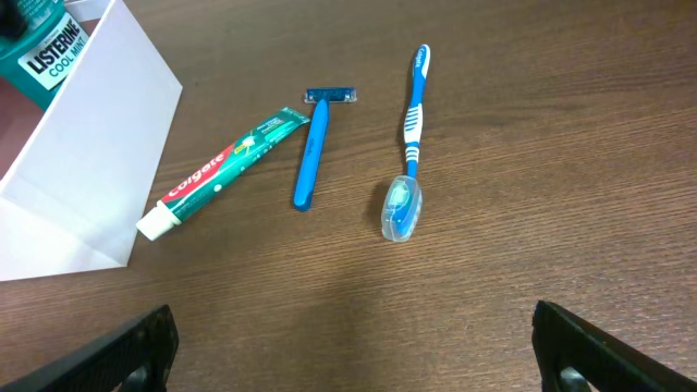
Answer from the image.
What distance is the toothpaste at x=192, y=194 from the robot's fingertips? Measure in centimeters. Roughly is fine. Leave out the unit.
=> 19
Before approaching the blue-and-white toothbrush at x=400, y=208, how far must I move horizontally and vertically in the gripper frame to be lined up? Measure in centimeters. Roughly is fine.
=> 3 right / 2 down
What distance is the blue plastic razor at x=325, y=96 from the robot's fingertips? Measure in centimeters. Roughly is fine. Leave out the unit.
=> 23
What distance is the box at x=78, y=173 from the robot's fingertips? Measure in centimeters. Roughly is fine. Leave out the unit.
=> 21
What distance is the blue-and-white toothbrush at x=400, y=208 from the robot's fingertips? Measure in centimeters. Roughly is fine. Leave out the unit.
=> 12
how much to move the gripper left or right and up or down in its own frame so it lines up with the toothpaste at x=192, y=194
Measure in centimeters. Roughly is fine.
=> 11 left / 3 down
